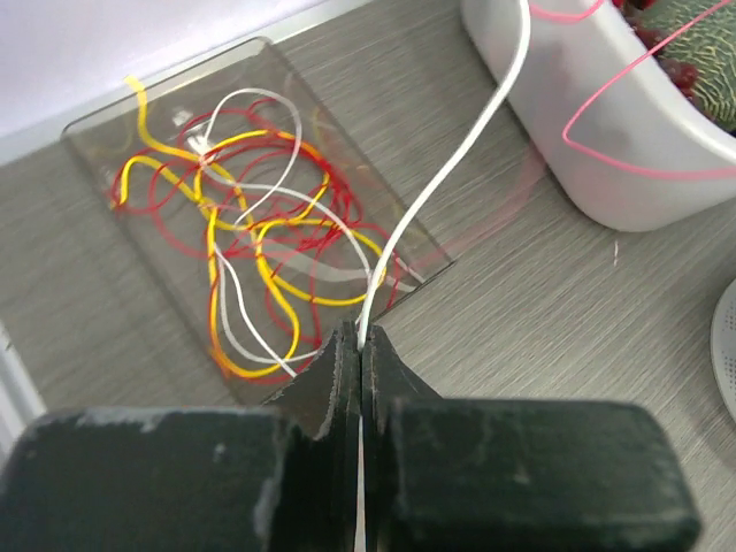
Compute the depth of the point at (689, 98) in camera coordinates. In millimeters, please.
Roughly 291 mm from the viewpoint.
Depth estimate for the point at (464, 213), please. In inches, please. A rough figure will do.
Approximately 15 in.
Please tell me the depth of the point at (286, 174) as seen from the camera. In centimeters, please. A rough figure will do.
It's about 37 cm away.
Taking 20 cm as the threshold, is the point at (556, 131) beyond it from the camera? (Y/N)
Y.
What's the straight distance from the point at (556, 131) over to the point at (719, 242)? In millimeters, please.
They're about 191 mm apart.
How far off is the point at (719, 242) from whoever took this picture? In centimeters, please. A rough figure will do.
I'd estimate 40 cm.
